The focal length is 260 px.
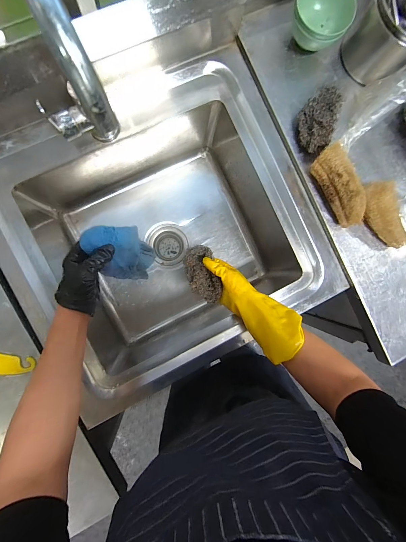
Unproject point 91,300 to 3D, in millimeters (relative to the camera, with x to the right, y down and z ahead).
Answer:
(-170, 45, 392)

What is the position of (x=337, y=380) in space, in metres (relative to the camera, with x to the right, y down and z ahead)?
(0.185, 0.151, 0.355)

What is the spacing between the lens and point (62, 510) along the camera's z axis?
275mm

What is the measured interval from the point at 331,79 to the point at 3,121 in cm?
63.8

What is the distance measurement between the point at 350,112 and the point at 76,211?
70.3 centimetres

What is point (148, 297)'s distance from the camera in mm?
736

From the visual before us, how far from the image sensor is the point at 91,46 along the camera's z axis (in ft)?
1.314

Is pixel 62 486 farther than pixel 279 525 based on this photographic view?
Yes

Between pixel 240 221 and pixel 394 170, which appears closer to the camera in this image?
pixel 394 170

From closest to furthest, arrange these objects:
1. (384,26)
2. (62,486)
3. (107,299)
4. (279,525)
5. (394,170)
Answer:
(279,525) → (62,486) → (384,26) → (394,170) → (107,299)

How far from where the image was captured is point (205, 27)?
20.55 inches

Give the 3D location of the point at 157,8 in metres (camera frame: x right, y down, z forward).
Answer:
(-0.073, -0.417, 0.410)

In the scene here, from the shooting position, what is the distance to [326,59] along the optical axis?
54.7 centimetres

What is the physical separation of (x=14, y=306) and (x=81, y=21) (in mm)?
471

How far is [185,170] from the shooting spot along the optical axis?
2.406 ft

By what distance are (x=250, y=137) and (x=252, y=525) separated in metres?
0.579

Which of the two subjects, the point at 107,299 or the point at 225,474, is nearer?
the point at 225,474

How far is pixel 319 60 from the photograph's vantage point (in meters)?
0.528

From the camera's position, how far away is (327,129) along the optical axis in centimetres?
49.2

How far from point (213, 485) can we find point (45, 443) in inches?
7.98

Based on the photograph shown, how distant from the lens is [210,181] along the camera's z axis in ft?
2.432

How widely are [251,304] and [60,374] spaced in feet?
1.026

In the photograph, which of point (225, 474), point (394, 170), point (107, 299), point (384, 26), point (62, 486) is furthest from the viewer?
point (107, 299)
